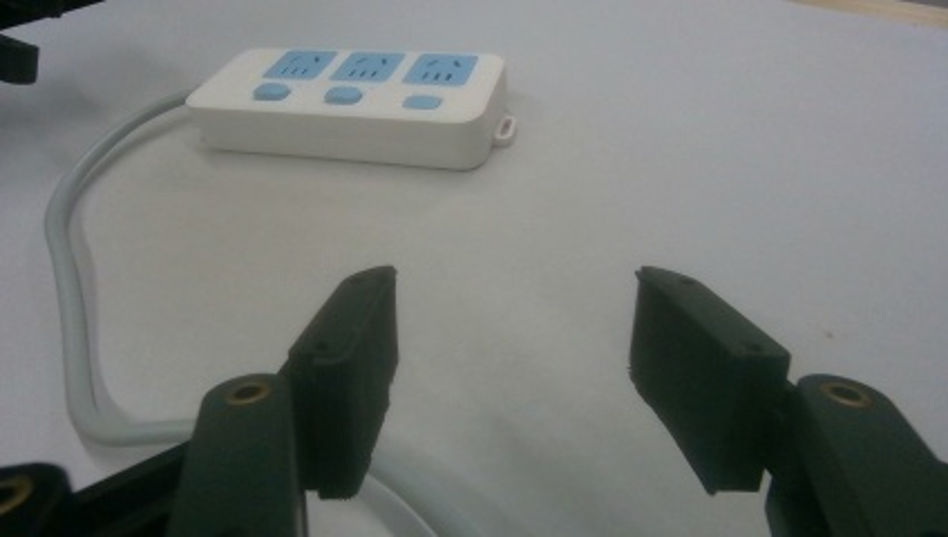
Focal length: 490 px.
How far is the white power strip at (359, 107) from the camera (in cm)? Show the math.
Physical span ≈ 17.0 cm
Edge pixels: (188, 102), (506, 113)
Span in pixels = √((506 - 188)² + (113 - 102)²) = 318 px
Distance = focal length · physical span / span in pixels = 490 · 17.0 / 318 = 26.2 cm
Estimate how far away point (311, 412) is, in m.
0.069
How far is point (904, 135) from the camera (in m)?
0.237
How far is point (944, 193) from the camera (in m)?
0.208
